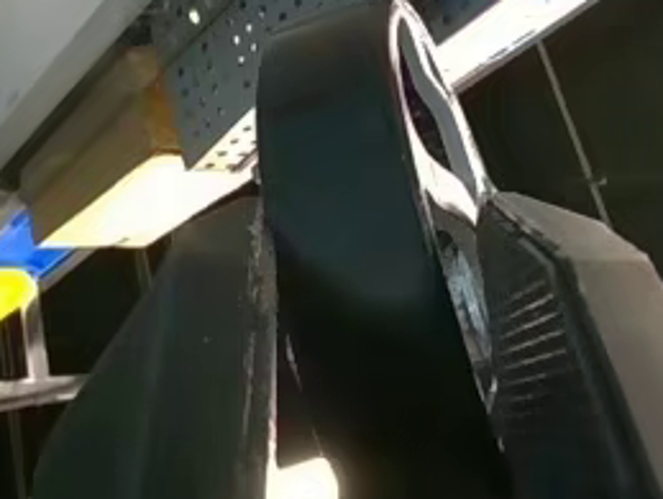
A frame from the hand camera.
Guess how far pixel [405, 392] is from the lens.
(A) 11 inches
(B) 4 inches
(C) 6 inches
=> (B) 4 inches
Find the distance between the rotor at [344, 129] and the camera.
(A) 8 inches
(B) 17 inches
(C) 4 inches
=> (C) 4 inches
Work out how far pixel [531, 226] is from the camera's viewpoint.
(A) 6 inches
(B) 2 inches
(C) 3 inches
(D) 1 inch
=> (C) 3 inches
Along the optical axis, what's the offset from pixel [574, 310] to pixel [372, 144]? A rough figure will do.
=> 1 inch
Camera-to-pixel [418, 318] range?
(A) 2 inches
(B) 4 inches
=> (B) 4 inches
